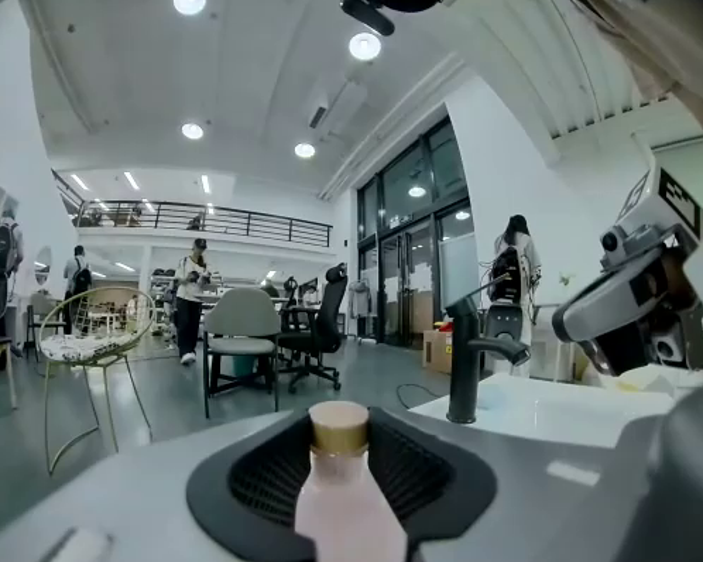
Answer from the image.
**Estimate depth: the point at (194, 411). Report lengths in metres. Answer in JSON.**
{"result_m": 1.013}

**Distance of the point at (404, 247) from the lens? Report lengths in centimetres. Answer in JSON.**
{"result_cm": 461.6}

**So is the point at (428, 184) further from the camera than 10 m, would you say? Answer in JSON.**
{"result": false}

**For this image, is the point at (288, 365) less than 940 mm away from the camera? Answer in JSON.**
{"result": false}

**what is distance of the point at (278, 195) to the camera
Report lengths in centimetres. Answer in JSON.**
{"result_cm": 629.0}

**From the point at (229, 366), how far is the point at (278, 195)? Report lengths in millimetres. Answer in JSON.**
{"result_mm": 5708}

